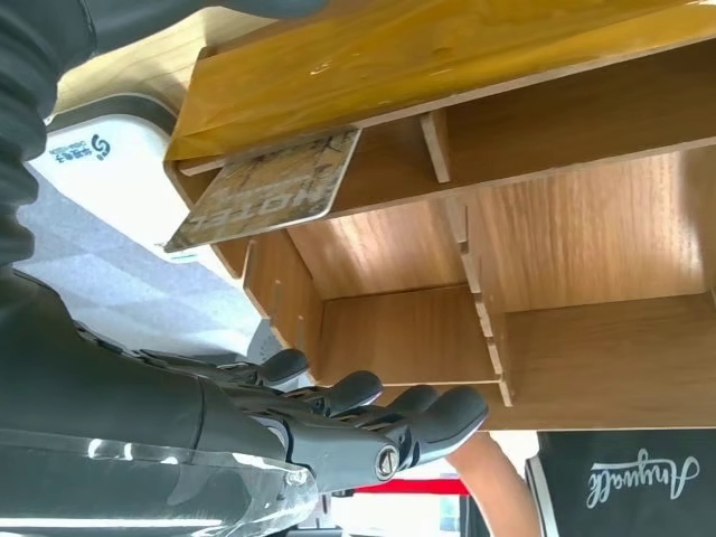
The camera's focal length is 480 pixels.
Along the camera's viewing axis, pixel (498, 510) is 0.815 m out.
In this image, the depth of pixel (699, 160) is roughly 0.175 m.
The segment joining pixel (429, 40) and pixel (498, 510) has a length of 0.858 m.
The range from the camera to pixel (429, 40) is 0.139 m.
